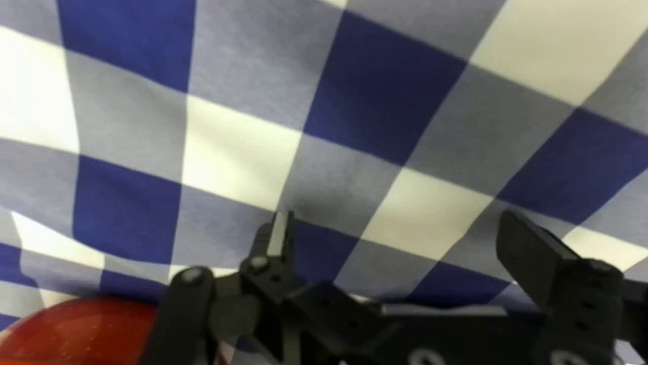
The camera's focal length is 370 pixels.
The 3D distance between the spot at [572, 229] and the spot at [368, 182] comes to 9.2 cm.
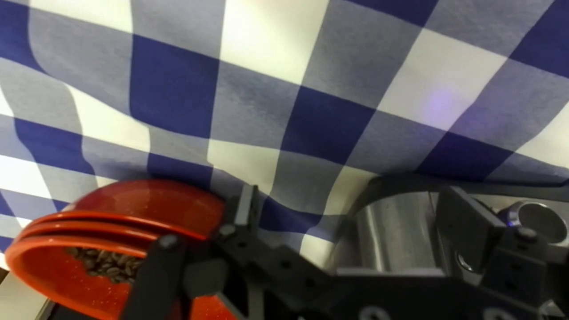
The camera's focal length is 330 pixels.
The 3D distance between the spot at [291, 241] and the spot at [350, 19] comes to 17.5 cm.
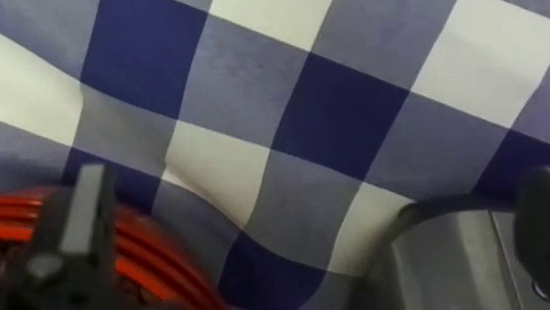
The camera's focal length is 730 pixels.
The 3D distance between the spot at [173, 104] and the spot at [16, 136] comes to 7.3 cm.
